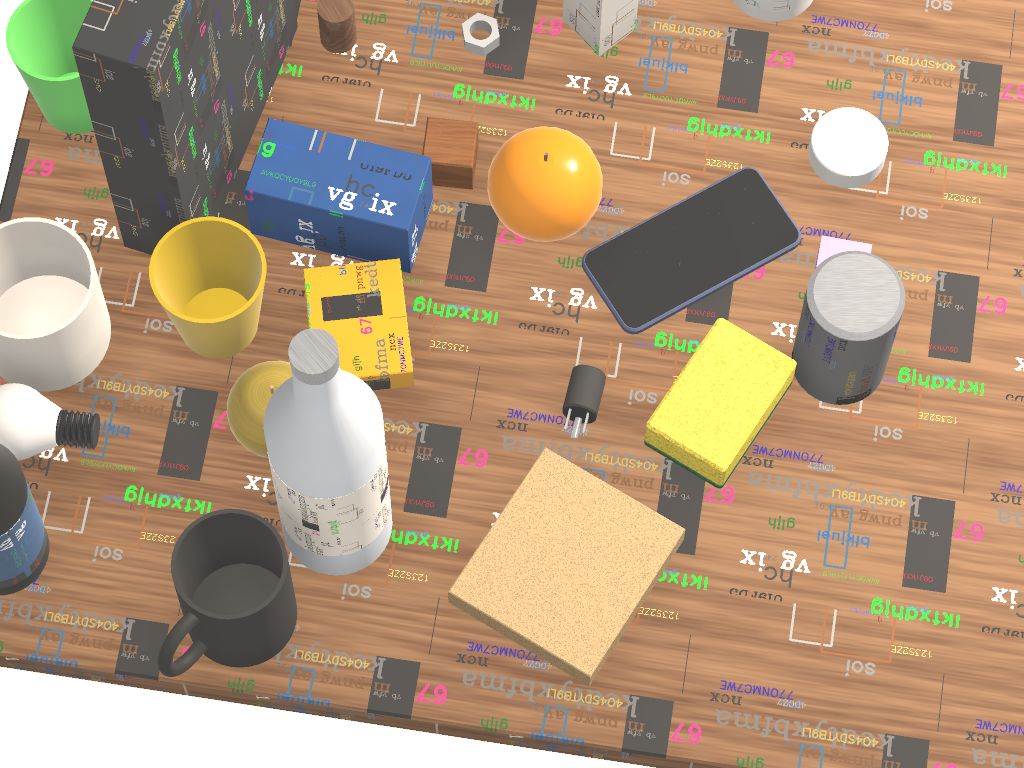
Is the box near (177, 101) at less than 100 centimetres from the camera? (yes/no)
no
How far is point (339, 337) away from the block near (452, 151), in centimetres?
Estimated: 16 centimetres.
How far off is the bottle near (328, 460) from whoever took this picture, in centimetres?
That's 190 centimetres.
